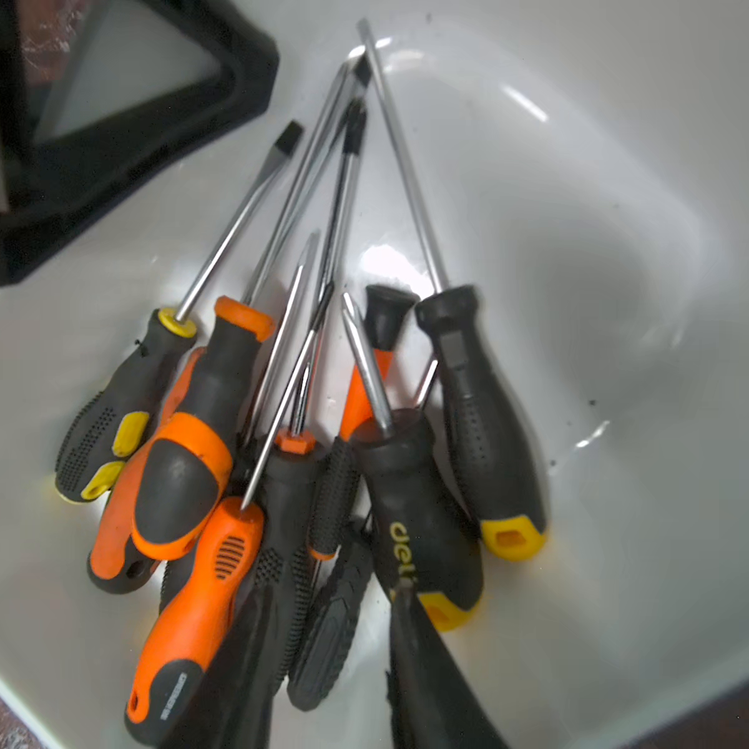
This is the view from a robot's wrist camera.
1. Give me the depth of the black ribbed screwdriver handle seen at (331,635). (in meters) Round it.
The black ribbed screwdriver handle seen at (331,635) is at a depth of 0.15 meters.
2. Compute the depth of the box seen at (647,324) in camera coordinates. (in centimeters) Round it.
From where the picture was taken, the box seen at (647,324) is about 12 centimeters away.
